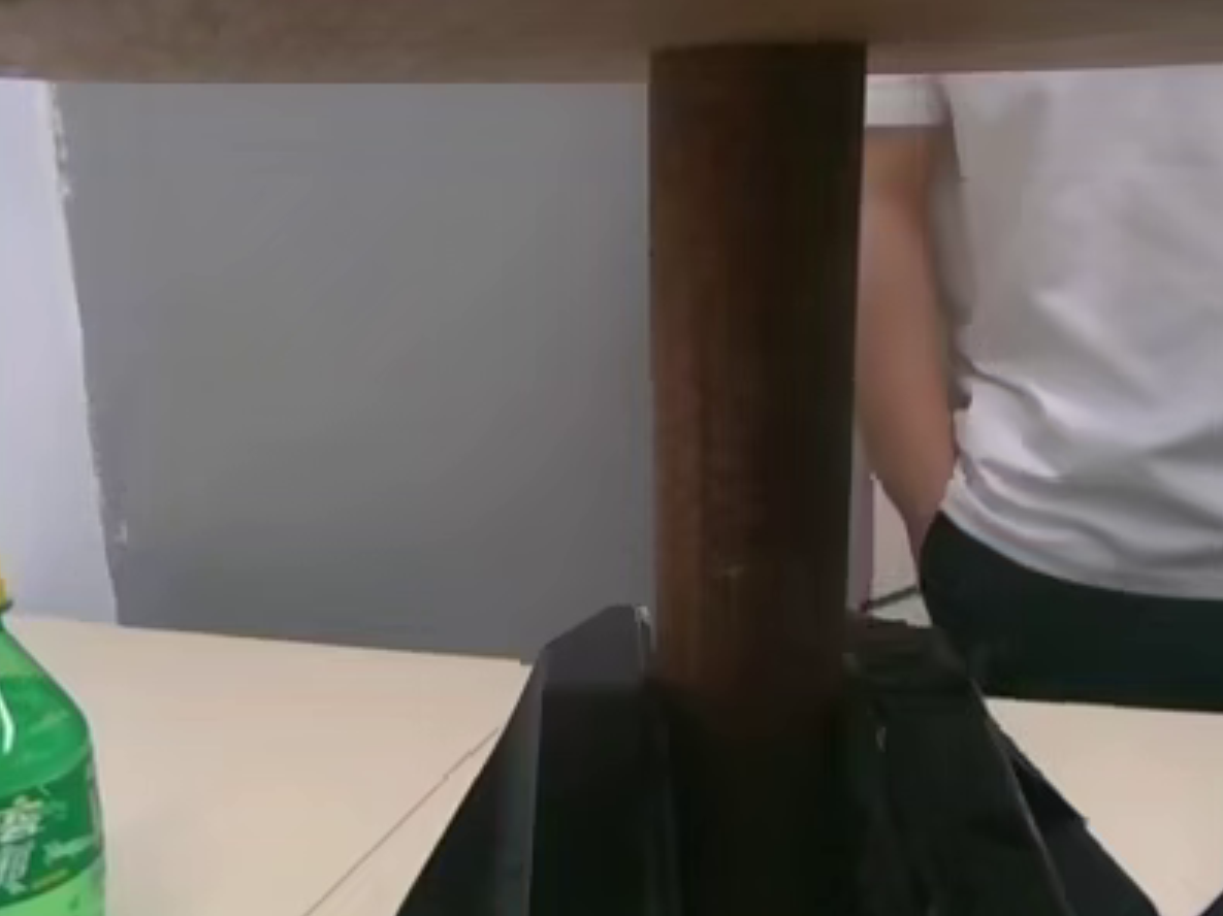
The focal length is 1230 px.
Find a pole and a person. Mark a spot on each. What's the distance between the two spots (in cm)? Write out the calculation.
Pole: pixel (750, 410), depth ≈ 7.4 cm
Person: pixel (1209, 314), depth ≈ 70.7 cm
Difference in the image plane ≈ 35.8 cm
Depth difference = 70.7 − 7.4 = 63.3 cm
Distance = √(difference in the image plane² + depth difference²) = √(35.8² + 63.3²) = 72.7 cm
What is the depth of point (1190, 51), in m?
0.08
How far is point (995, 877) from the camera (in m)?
0.06
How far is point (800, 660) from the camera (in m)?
0.08
